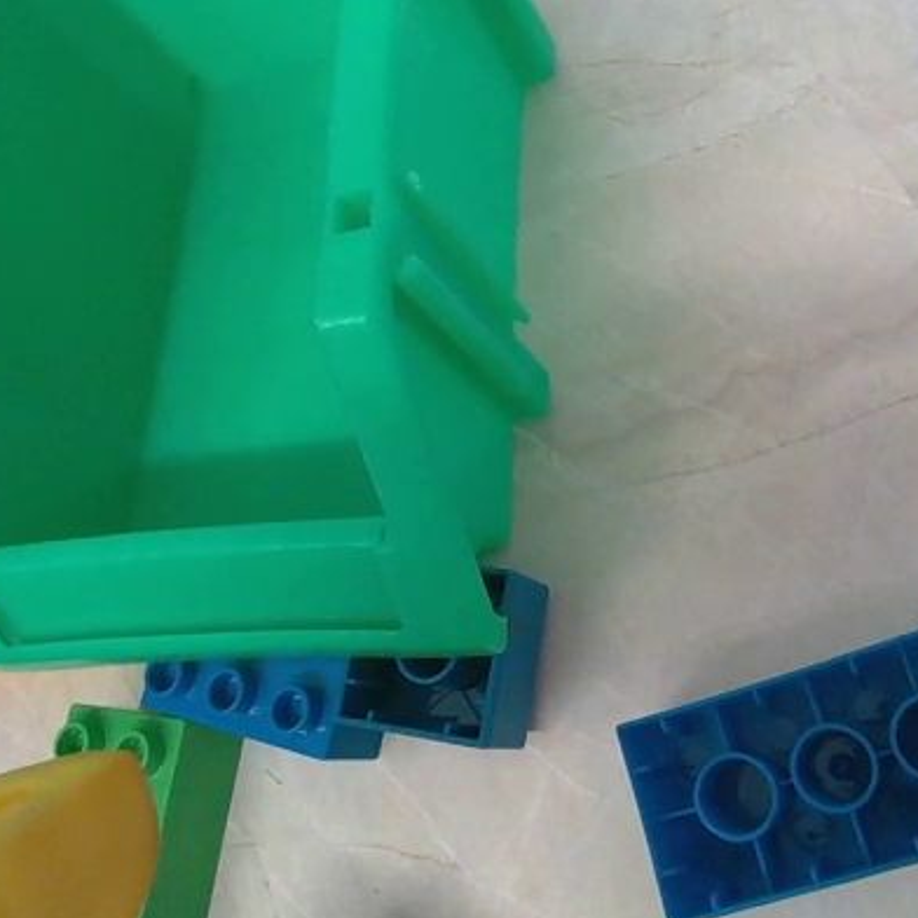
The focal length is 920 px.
Q1. What side-to-side motion aligns the claw with the glossy green bin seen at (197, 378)? Round it. Reply in plain English.
A1. Just about 10 cm left.

Q2. Is the studded blue brick seen at (895, 752) left or right of the robot hand? Reply in plain English.
A2. Should be right.

Q3. How far left or right of the fingertips is the green brick seen at (188, 757)? Round it. Reply in plain English.
A3. It comes to 8 cm left.

